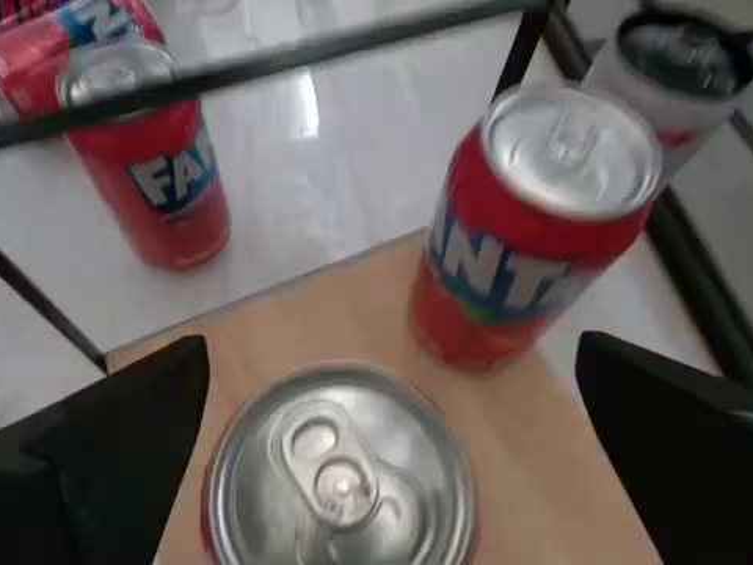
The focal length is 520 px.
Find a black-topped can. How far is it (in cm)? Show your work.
Location: (675, 65)
Opposite edges: (618, 30), (717, 126)
Size in pixels = sqrt((717 - 618)**2 + (126 - 30)**2) = 138 px
Actual size ~ 5.8 cm
Depth = focal length * actual size / size in pixels = 520 * 5.8 / 138 = 21.9 cm
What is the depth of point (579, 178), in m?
0.154
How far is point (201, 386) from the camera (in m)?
0.102
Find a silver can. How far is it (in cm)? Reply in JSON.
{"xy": [336, 487], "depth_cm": 11.2}
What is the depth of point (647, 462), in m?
0.088
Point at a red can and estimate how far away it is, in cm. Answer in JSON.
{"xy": [552, 178], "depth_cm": 15.4}
